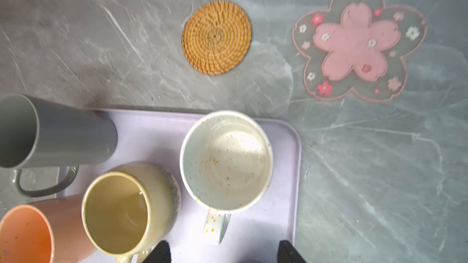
### From what you can see on screen, is the rattan coaster seen at [217, 31] up or down from the grey mug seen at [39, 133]?
up

### When the tray seen at [152, 133] is moved to the flower coaster seen at [356, 39], is the motion up or down in the image?
up

### Tell me: is the grey mug closer to or farther from the camera than the tray seen at [152, 133]?
closer

### Please say whether the rattan coaster seen at [217, 31] appears left or right of the flower coaster seen at [356, 39] in the photo.
left

### Does the tray seen at [152, 133] have to shift right or left so it's in the horizontal middle of the photo?
right

### When the rattan coaster seen at [217, 31] is moved to the grey mug, does it go right or left in the photo?
left

